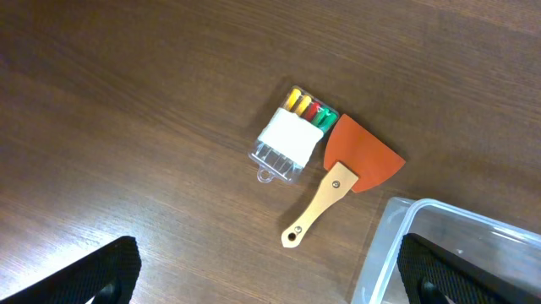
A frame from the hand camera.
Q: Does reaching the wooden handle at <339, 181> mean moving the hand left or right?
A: right
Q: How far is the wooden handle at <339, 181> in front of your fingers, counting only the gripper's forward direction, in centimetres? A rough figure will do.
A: approximately 23 cm
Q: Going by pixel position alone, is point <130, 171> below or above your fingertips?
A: above
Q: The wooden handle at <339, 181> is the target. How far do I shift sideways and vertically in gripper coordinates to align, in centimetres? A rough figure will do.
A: right: 9 cm; down: 11 cm
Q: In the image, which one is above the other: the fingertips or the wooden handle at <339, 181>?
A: the wooden handle at <339, 181>
